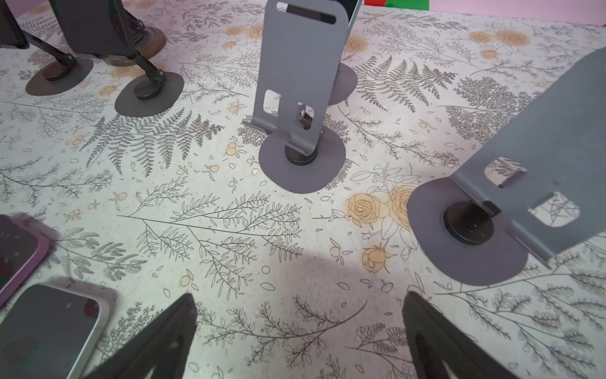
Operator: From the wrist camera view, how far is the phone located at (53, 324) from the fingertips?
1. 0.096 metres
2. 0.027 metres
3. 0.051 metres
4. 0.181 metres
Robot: 4.
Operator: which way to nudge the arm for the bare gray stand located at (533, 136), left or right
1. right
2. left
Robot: 1.
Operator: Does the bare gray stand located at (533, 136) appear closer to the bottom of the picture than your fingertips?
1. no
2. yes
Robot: 1.
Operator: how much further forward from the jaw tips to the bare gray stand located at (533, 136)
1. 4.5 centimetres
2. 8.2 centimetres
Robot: 1.
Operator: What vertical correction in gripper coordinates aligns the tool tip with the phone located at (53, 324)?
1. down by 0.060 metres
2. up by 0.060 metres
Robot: 1.
